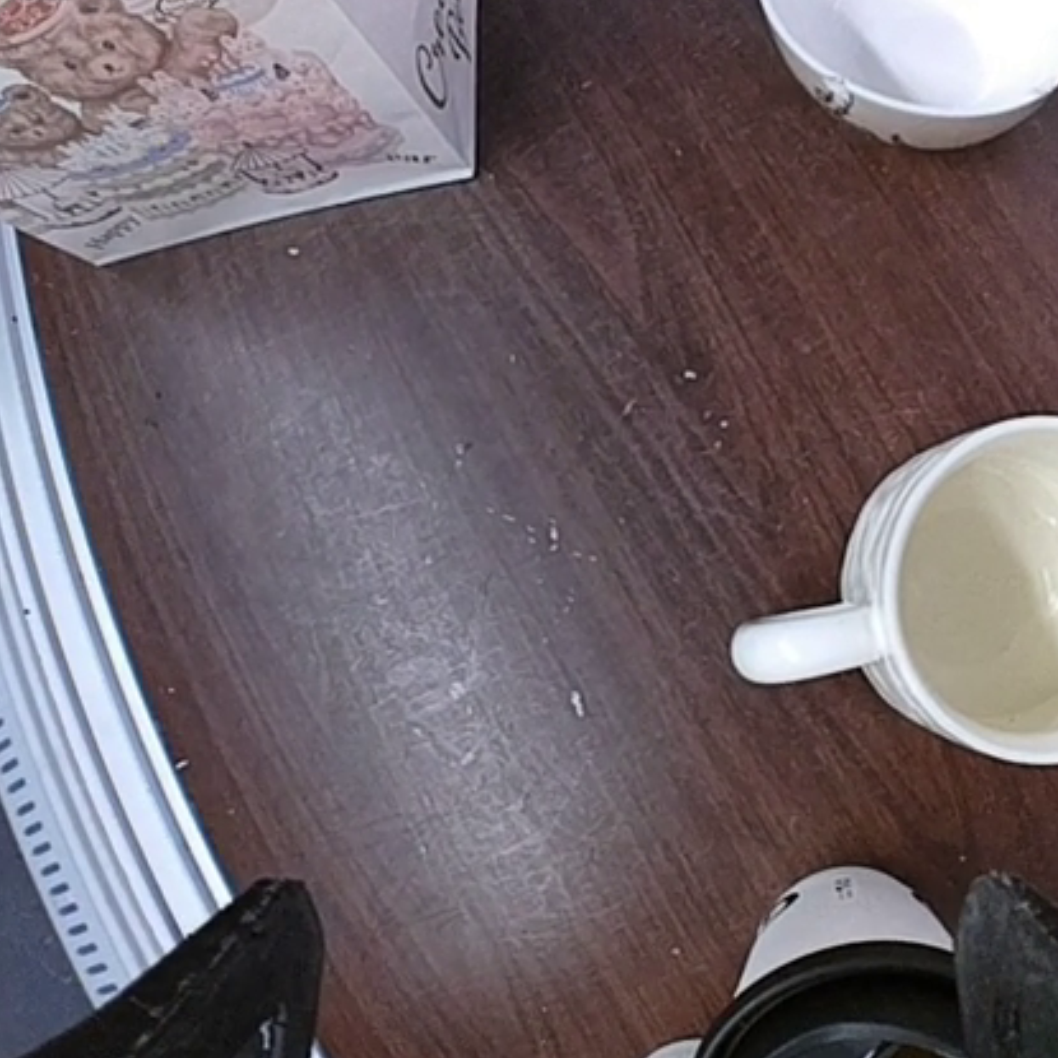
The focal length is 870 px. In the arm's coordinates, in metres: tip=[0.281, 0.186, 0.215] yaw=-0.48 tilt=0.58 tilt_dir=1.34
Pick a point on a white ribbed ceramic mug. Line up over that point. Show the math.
White ribbed ceramic mug: pixel (1023, 587)
Where the gripper would land: (731, 723)
Offset right in the image: about 0.103 m
Offset up in the image: about 0.043 m
Image right, in the arm's axes = (cos(yaw), sin(yaw)) = (cos(-0.48), sin(-0.48)) = (0.887, -0.462)
Image up, in the arm's axes = (-sin(yaw), cos(yaw)) = (0.462, 0.887)
Move = offset right * image right + offset up * image up = 0.103 * (0.887, -0.462) + 0.043 * (0.462, 0.887) = (0.111, -0.009) m
Target = tip + move = (0.281, 0.186) + (0.111, -0.009) = (0.392, 0.177) m
Length of the move = sqrt(0.111^2 + (-0.009)^2) = 0.111 m
Lined up before moving (within 0.02 m)? 0.111 >= 0.02, so no
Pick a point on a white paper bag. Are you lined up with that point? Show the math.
White paper bag: pixel (133, 65)
Where the gripper would land: (731, 723)
Offset right in the image: about -0.170 m
Offset up in the image: about 0.207 m
Image right, in the arm's axes = (cos(yaw), sin(yaw)) = (cos(-0.48), sin(-0.48)) = (0.887, -0.462)
Image up, in the arm's axes = (-sin(yaw), cos(yaw)) = (0.462, 0.887)
Move = offset right * image right + offset up * image up = -0.170 * (0.887, -0.462) + 0.207 * (0.462, 0.887) = (-0.055, 0.262) m
Target = tip + move = (0.281, 0.186) + (-0.055, 0.262) = (0.226, 0.448) m
Length of the move = sqrt((-0.055)^2 + 0.262^2) = 0.268 m
Lined up (within 0.02 m)? 0.268 >= 0.02, so no
